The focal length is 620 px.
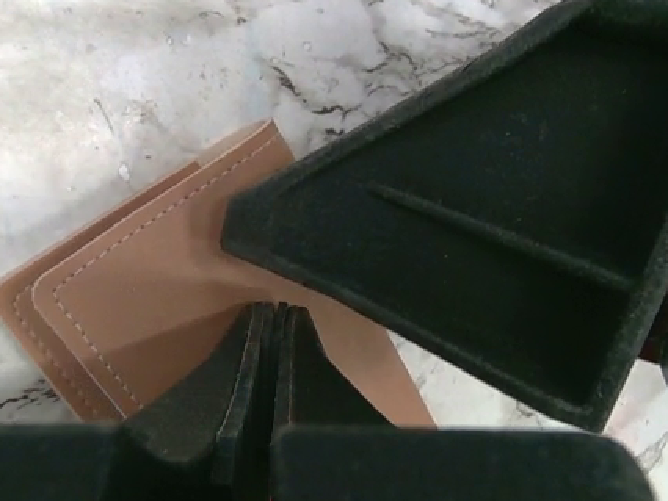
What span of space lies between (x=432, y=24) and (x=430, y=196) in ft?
0.37

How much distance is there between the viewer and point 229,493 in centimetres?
6.5

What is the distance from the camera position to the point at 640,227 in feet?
0.31

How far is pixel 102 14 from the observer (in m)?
0.14

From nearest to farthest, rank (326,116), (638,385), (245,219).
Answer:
(245,219), (326,116), (638,385)

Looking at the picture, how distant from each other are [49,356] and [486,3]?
0.590 ft

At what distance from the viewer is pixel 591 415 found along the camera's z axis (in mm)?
95

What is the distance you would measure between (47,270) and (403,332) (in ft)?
0.24

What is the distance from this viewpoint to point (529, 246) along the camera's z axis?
0.10 m

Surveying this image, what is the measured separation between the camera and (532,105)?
0.326 ft

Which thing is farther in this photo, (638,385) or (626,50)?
(638,385)

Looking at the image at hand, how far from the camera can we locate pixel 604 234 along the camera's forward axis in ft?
0.32

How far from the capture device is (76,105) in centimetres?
13.9

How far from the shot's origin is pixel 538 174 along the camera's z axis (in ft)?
0.33

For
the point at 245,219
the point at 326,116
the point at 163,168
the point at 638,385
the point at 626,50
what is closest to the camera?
the point at 626,50

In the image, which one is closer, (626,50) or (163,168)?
(626,50)

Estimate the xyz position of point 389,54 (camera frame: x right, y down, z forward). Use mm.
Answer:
(17, -61, 192)

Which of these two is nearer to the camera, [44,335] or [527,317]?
[527,317]

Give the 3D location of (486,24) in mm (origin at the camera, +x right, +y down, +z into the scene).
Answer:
(53, -79, 216)

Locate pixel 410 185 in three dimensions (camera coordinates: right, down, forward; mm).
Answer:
(13, -12, 110)

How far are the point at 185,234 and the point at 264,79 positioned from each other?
55 millimetres

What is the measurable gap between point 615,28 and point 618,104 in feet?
0.04

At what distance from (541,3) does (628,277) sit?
175mm
